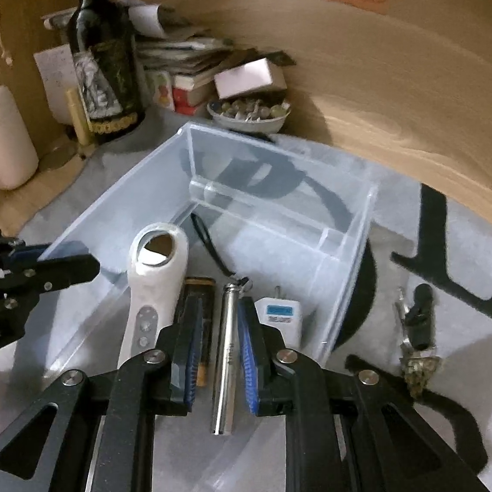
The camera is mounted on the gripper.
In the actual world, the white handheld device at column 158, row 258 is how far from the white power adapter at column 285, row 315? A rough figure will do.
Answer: Approximately 4 inches.
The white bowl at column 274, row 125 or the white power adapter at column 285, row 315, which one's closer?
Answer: The white power adapter.
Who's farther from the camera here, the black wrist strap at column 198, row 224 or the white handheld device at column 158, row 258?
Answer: The black wrist strap.
